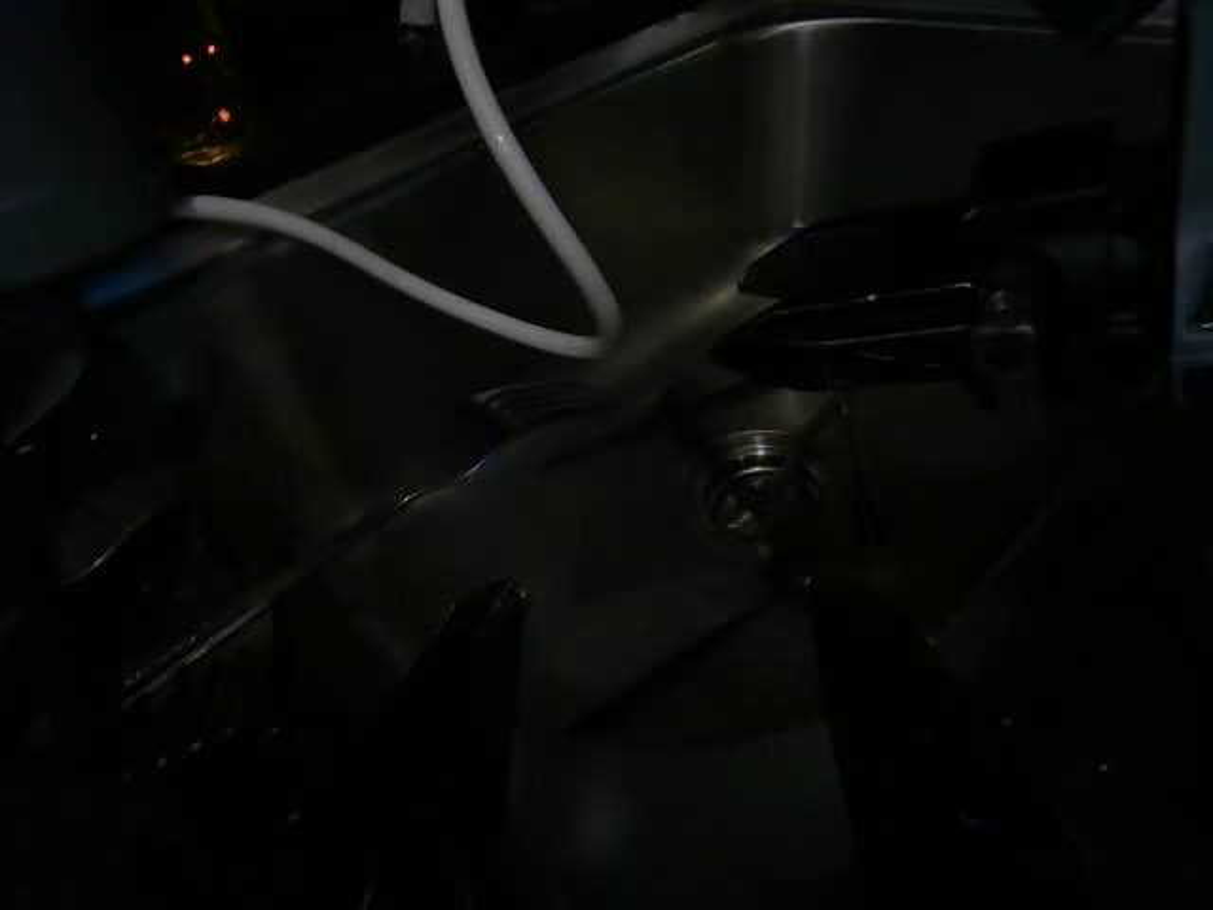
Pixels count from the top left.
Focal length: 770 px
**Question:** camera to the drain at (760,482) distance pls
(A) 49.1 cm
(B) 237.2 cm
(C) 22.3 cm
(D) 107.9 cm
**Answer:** A

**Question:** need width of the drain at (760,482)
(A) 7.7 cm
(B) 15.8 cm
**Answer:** A

